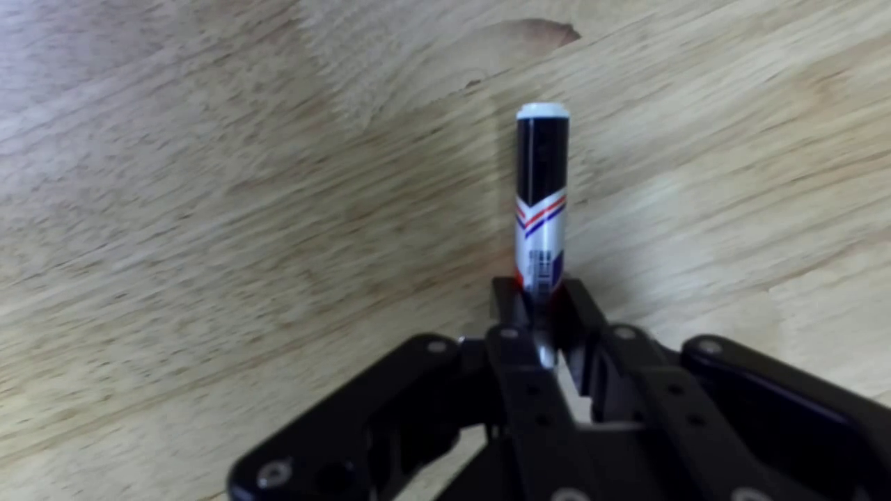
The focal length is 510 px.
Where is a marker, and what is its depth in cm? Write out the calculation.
Location: (543, 117)
Edges: (540, 304), (543, 103)
Span in the image = sqrt((543 - 540)^2 + (304 - 103)^2) = 201 px
True span ≈ 6.1 cm
Depth = focal length * true span / span in the image = 510 * 6.1 / 201 = 15.5 cm
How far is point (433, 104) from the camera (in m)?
0.169
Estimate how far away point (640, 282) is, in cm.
17.6
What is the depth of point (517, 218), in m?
0.162
